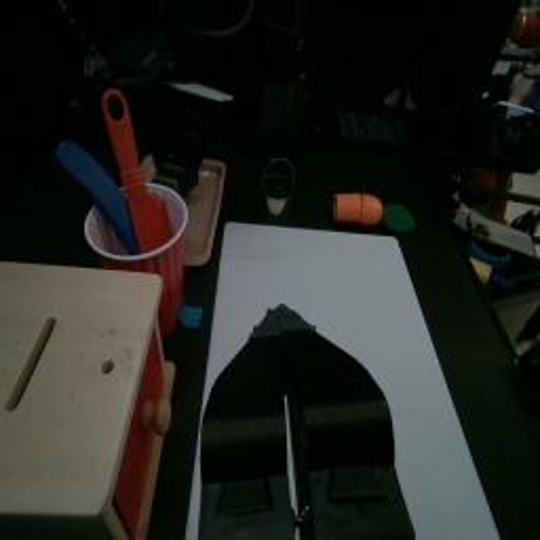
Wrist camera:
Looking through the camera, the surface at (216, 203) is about fifty-two centimetres away.
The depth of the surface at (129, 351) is twenty-three centimetres.
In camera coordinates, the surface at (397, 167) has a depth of sixty-three centimetres.
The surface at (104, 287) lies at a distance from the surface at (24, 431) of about ten centimetres.
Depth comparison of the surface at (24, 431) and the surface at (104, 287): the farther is the surface at (104, 287).
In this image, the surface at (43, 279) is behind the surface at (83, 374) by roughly five centimetres.
